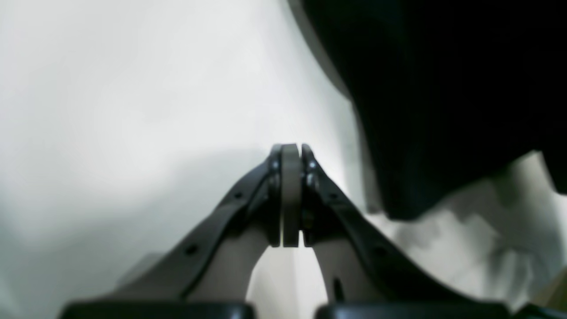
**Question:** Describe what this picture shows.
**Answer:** A black gripper reaches in from the bottom over a plain white surface, with a dark, cloth-like item lying at the upper right.

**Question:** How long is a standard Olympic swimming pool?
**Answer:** 50 metres

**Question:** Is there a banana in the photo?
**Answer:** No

**Question:** Need the farther of the spot at pixel (165, 229) and the point at (442, 88) from the camera.
**Answer:** The point at (442, 88)

**Question:** From the spot at pixel (207, 226), how far is the point at (442, 88)?
**Answer:** 170 mm

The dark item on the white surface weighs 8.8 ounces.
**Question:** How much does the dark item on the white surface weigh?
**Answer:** It weighs 8.8 ounces.

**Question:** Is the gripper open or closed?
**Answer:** Closed, or very nearly

